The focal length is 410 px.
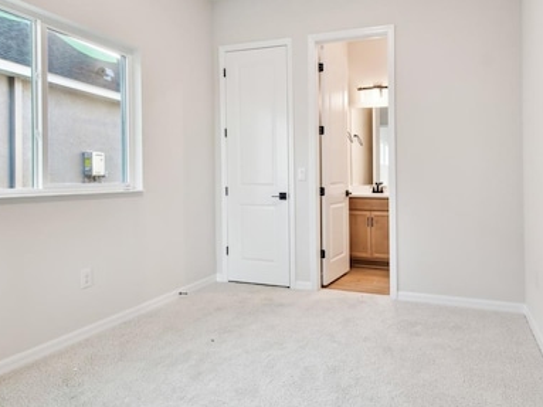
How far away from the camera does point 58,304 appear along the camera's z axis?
2734 mm

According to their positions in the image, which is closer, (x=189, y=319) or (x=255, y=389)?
(x=255, y=389)

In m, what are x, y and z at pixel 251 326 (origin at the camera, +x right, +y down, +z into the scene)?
(-0.12, 0.85, 2.94)

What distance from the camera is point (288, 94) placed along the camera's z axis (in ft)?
12.3

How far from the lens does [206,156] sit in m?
4.05

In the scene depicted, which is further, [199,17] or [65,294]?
[199,17]

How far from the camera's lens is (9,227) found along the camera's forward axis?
8.01 ft

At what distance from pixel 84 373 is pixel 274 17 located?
3.16 metres

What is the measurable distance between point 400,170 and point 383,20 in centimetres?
130

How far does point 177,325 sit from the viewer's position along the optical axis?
3033 mm

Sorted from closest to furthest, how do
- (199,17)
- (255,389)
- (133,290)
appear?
(255,389)
(133,290)
(199,17)

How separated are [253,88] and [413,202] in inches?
72.7

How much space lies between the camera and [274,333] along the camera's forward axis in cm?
280

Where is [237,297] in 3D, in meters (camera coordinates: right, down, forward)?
(-0.27, 0.80, 3.66)

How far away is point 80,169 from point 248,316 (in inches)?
62.0

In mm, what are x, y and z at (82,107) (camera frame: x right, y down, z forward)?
(-1280, -674, 2955)

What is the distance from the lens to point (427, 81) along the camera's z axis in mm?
3205

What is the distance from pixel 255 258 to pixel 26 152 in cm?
211

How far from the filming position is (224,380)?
7.19ft

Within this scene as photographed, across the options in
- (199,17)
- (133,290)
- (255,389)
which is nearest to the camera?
(255,389)

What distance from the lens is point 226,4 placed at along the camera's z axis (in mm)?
3992

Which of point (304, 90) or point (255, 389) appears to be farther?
point (304, 90)

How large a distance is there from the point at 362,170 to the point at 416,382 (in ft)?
10.8
